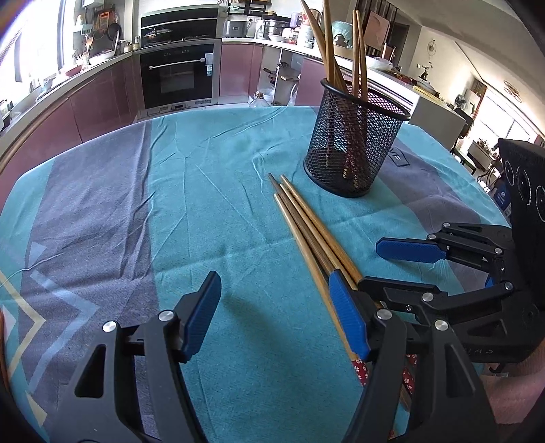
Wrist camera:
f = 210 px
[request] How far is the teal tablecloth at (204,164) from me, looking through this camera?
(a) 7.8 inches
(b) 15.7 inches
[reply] a
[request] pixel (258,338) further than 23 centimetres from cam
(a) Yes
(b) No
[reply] b
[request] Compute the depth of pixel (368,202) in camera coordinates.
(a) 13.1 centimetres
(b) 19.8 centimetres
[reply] b
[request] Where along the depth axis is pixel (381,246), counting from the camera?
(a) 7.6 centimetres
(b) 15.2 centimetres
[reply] b
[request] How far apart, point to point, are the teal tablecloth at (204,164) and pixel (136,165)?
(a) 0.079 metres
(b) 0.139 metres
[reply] a
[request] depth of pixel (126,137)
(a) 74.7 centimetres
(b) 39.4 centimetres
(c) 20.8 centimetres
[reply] c
